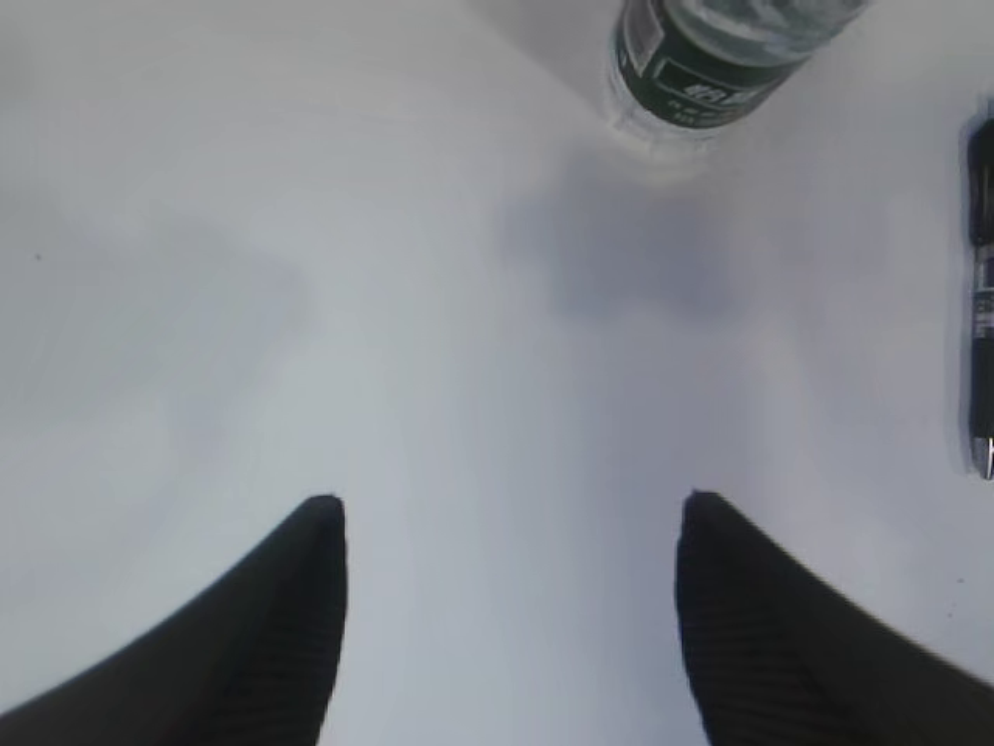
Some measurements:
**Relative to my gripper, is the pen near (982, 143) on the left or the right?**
right

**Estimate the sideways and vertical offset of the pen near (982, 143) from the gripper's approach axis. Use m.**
0.175 m to the right, then 0.041 m up

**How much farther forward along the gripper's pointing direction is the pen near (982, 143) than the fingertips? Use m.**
0.192 m

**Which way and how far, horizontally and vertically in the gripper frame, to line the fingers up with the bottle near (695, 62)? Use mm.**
51 mm to the right, then 70 mm up

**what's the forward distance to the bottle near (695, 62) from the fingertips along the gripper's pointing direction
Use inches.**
4.9 in

